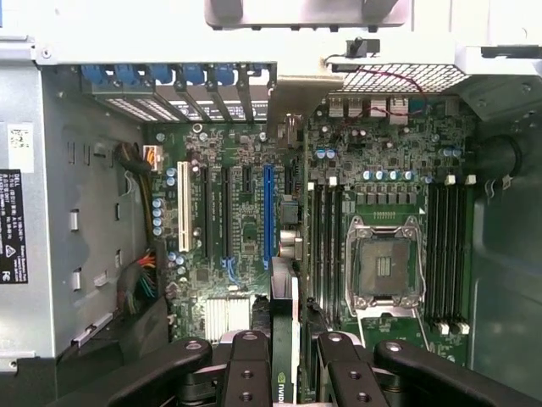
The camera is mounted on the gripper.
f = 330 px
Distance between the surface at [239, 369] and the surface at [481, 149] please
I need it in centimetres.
approx. 33.1 centimeters
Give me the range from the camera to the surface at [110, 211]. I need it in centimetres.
approx. 26.2 centimeters
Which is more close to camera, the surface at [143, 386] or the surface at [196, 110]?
the surface at [143, 386]
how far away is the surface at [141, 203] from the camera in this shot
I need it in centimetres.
approx. 32.2 centimeters
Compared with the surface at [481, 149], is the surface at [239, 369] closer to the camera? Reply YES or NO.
YES
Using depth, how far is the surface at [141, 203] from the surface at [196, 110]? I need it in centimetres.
approx. 11.0 centimeters
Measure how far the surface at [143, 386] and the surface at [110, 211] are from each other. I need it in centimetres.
approx. 21.0 centimeters
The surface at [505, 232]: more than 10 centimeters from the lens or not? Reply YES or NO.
YES
